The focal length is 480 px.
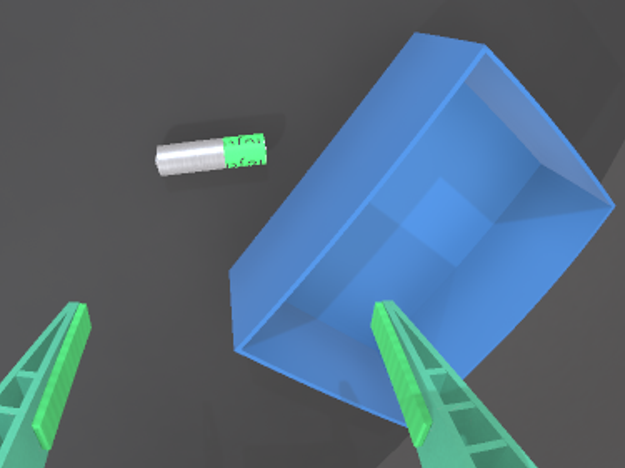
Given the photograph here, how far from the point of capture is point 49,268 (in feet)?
0.761

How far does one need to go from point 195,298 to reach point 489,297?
0.161m

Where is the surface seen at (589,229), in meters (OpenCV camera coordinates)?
(0.138, 0.000, 0.209)

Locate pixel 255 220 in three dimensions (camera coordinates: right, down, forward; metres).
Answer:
(-0.029, -0.007, 0.242)

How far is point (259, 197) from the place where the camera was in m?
0.237

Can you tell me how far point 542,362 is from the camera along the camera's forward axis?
1.753m

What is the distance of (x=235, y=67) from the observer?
20.5 cm

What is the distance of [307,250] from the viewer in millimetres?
190

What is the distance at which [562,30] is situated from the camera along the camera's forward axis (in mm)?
226

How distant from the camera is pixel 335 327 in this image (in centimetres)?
28.0

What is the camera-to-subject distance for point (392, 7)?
0.206 meters
